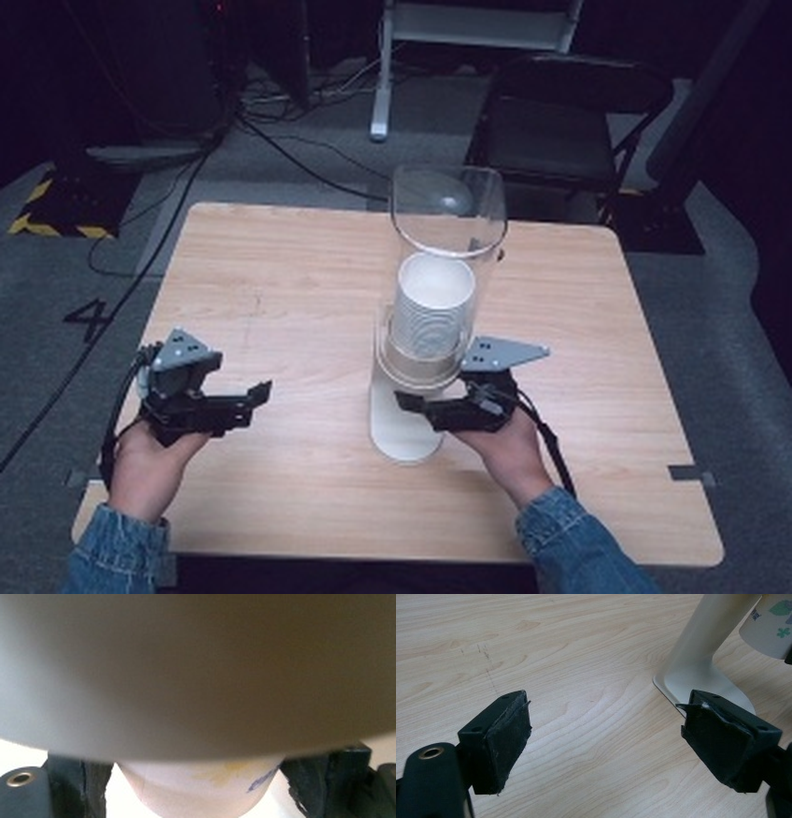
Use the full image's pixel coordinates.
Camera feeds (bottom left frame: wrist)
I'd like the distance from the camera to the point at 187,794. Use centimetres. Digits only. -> 7.2
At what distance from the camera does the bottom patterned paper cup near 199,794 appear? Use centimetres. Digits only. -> 7.2
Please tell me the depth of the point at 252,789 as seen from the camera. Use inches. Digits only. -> 3.0
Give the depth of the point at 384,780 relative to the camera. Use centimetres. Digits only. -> 6.6
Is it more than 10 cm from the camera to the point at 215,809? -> No.
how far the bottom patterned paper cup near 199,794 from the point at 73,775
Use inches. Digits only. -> 1.2
